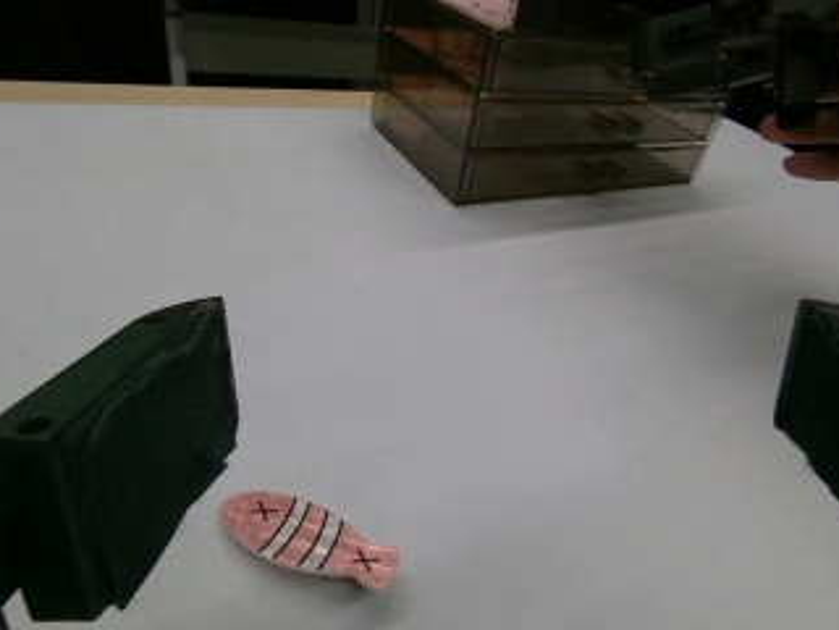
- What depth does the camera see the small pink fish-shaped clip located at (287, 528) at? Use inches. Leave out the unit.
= 6
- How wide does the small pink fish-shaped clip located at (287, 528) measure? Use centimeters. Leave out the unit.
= 2
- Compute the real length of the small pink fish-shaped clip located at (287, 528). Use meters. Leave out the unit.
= 0.05
